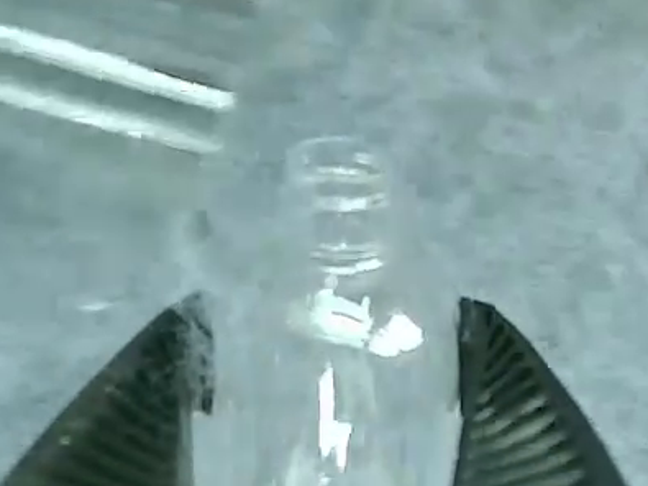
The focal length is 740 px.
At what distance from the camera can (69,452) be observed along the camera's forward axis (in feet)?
0.30

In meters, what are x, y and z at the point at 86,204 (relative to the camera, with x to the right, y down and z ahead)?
(-0.066, -0.011, 0.207)

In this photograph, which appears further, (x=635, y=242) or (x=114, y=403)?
(x=635, y=242)

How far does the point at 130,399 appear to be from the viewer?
0.10 meters

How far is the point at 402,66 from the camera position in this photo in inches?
8.20

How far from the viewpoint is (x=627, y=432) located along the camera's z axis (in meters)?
0.23

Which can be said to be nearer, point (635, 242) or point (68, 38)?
point (68, 38)

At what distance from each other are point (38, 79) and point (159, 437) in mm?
136

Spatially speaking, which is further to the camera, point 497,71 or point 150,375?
point 497,71

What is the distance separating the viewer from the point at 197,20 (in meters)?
0.20

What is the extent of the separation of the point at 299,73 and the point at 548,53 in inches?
2.90

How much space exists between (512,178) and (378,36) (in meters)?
0.06

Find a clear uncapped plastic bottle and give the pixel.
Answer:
(338, 202)

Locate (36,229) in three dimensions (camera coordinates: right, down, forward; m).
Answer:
(-0.079, -0.004, 0.207)

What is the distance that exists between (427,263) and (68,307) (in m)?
0.10

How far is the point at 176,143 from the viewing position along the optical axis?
8.13 inches

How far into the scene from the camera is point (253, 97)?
0.21 metres

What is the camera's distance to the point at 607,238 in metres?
0.22
